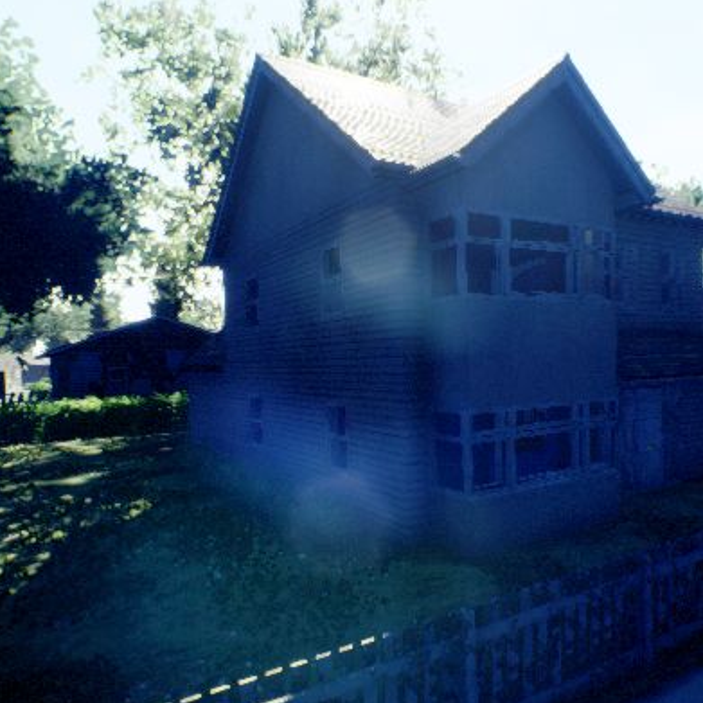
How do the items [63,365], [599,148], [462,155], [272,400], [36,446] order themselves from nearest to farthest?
[462,155], [599,148], [272,400], [36,446], [63,365]

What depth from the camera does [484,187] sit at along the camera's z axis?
10.2 m

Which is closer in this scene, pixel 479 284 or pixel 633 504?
pixel 479 284

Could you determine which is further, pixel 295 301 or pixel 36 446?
pixel 36 446

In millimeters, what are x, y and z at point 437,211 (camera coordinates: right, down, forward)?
(1575, -2546, 10494)

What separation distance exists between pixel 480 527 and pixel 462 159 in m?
6.17

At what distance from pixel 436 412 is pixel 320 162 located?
250 inches

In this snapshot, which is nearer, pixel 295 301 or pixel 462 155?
pixel 462 155

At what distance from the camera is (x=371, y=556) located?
10100 millimetres

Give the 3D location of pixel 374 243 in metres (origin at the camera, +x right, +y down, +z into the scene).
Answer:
(0.47, -2.11, 11.33)

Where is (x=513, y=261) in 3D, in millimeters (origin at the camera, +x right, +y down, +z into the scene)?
(5619, -3112, 19936)

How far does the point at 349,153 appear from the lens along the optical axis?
11078 millimetres

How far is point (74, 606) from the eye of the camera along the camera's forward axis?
8.40 meters

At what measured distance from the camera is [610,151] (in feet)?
36.8

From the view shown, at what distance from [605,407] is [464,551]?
18.9 feet

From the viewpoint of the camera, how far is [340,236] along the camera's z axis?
41.0 feet

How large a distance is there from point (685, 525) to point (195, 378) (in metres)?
17.4

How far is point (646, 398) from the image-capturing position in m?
14.3

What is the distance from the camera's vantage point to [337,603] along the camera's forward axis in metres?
8.19

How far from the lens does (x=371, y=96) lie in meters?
14.9

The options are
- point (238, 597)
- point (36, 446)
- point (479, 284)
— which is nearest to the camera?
point (238, 597)

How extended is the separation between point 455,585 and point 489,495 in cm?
191

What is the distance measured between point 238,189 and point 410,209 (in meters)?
8.46
